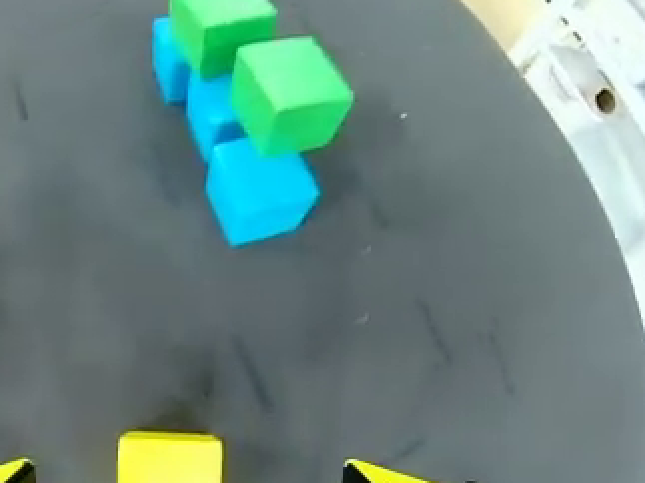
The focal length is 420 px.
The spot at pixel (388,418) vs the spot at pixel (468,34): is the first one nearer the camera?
Yes
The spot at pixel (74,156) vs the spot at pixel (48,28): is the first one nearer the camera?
Yes
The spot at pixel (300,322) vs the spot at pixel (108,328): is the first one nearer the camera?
No
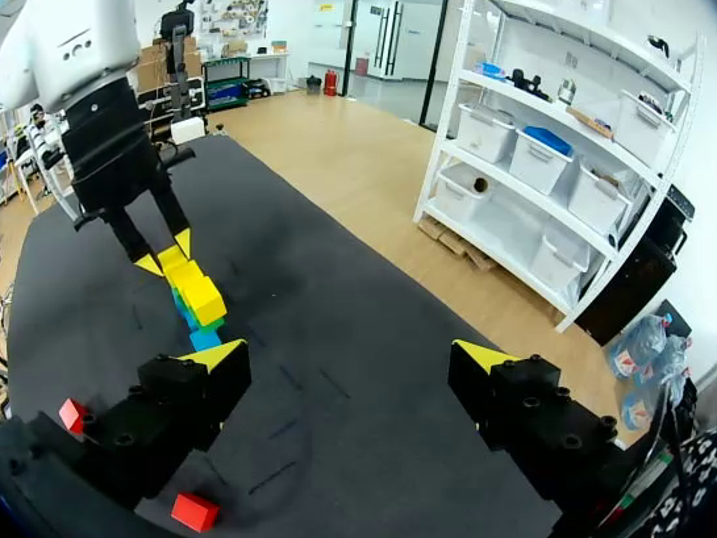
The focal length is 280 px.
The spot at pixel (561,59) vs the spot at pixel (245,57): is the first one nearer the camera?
Yes
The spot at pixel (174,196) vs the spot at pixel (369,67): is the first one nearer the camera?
Yes
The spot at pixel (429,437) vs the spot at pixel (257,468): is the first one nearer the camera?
No
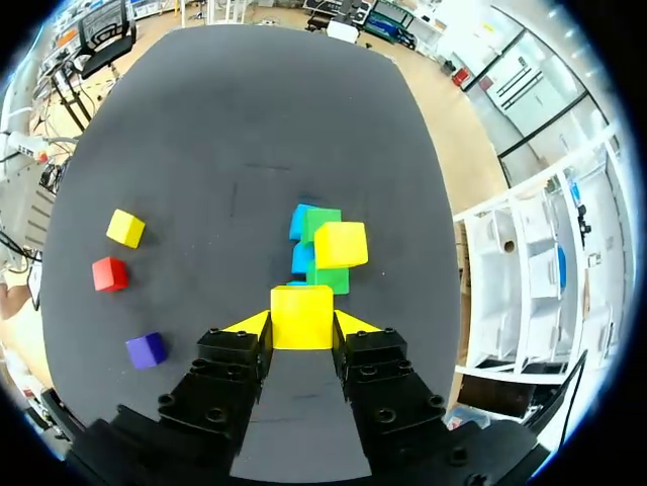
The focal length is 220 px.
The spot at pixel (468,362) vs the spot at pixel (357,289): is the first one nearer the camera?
No
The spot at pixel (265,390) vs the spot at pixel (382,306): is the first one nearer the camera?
Yes
